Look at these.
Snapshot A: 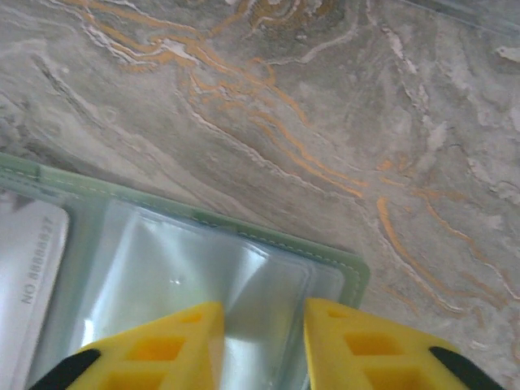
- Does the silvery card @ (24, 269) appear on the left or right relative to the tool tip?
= left
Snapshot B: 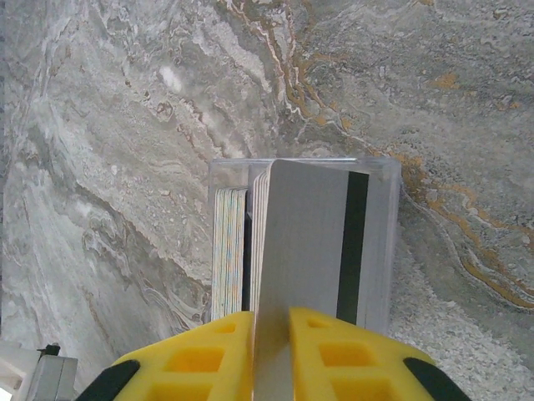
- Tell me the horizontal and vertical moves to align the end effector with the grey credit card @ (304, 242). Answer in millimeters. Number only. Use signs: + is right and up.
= +10, +19
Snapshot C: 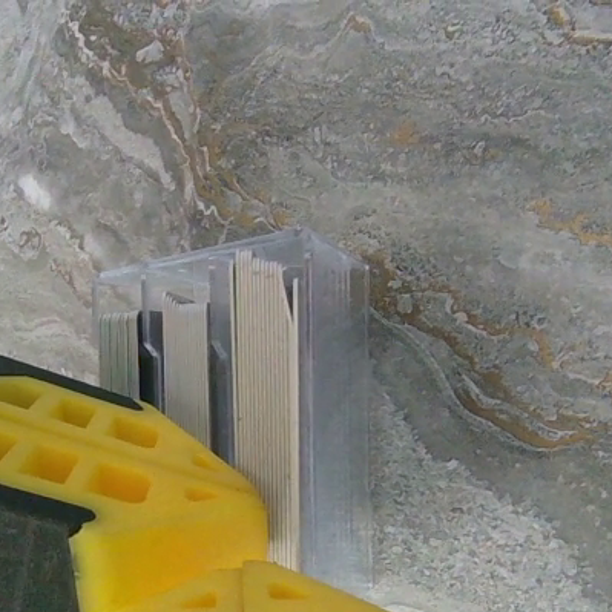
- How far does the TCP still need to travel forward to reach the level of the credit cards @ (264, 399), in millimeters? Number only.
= 36
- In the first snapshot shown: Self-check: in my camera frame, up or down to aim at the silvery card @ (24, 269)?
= up
